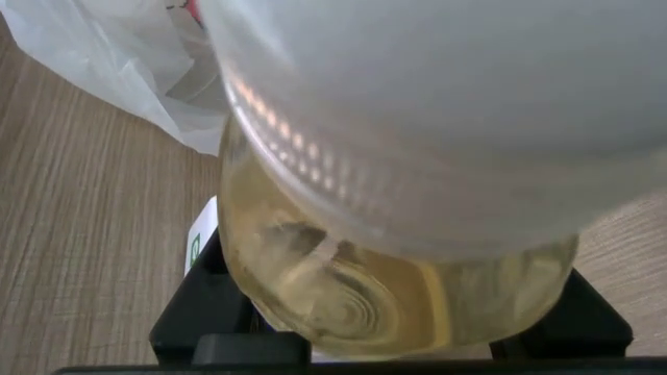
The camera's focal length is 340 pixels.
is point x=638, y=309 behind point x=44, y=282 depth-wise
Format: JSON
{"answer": true}

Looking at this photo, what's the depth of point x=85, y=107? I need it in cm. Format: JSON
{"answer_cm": 23.3}

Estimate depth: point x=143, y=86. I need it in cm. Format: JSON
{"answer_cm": 20.6}

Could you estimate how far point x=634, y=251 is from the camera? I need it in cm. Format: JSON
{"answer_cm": 27.2}

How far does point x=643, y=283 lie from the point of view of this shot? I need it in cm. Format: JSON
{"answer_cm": 26.5}

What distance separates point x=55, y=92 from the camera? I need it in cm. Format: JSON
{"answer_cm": 22.8}

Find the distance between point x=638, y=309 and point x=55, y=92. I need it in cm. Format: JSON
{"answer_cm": 45.5}

